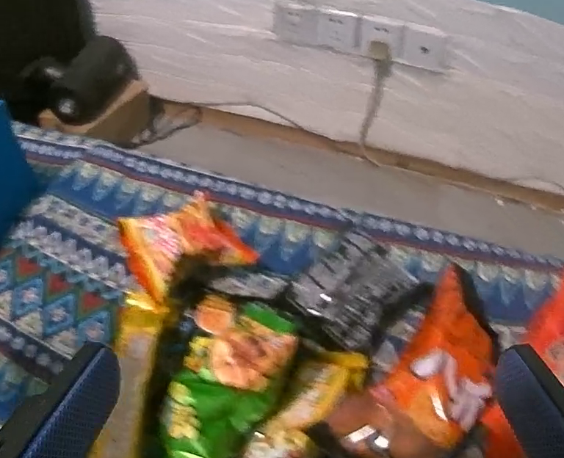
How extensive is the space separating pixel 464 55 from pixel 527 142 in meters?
0.23

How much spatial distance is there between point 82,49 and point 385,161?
0.77 m

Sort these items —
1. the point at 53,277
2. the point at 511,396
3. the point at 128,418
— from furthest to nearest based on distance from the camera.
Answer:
the point at 53,277 > the point at 128,418 > the point at 511,396

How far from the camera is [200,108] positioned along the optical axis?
3.561 ft

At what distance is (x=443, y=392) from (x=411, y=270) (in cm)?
14.0

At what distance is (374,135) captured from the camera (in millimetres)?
957

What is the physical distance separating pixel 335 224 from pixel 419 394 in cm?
17.7

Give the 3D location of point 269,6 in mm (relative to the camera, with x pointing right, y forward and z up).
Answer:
(-29, 817, 438)

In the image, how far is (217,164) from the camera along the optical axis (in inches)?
39.41

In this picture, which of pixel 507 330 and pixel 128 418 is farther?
pixel 507 330

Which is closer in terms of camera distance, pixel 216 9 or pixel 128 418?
pixel 128 418

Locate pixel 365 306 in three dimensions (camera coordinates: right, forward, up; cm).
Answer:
(5.8, 31.3, -5.5)

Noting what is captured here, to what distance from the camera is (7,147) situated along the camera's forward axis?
373 mm

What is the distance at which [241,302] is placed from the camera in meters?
0.34

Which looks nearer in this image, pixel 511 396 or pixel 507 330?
pixel 511 396

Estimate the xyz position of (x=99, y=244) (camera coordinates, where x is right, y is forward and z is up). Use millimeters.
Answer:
(-164, 383, -14)

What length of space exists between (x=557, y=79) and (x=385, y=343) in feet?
2.18

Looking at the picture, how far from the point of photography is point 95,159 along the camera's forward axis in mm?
430

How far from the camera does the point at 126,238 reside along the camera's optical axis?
0.34 m

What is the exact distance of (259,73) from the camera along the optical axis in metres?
0.95

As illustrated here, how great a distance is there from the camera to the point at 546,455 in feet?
0.24

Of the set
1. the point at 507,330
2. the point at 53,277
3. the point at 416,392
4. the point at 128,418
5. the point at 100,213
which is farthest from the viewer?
the point at 100,213

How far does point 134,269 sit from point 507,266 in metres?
0.30
